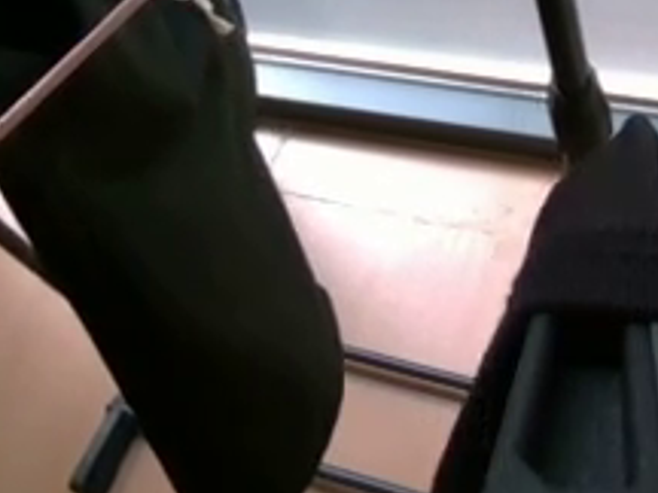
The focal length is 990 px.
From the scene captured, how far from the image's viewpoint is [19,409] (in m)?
1.523

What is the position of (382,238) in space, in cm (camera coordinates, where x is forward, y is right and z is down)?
(146.2, 8.4, -1.1)

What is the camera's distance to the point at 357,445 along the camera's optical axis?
1324 mm

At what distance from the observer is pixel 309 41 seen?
5.320 feet

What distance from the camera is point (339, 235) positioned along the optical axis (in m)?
1.490

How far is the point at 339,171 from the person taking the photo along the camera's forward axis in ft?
5.067

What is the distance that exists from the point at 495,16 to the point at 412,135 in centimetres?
23.7

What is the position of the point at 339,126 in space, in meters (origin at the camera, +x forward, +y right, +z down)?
(1.589, 0.024, -0.190)

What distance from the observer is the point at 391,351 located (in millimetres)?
1371

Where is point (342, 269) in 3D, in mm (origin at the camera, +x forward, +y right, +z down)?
(1457, 27, 33)

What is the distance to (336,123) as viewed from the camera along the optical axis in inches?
62.63

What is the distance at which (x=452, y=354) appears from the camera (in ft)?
4.388

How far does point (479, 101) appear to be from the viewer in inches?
58.39
